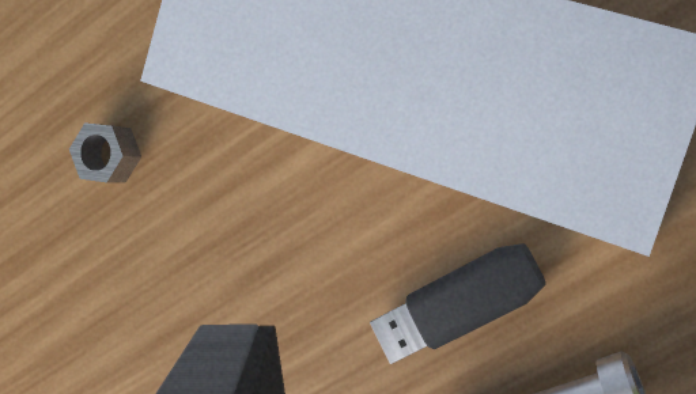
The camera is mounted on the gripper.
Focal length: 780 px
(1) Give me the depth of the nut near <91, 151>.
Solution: 23.6 centimetres
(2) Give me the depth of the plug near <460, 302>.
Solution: 18.7 centimetres
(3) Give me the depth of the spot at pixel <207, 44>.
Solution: 18.2 centimetres
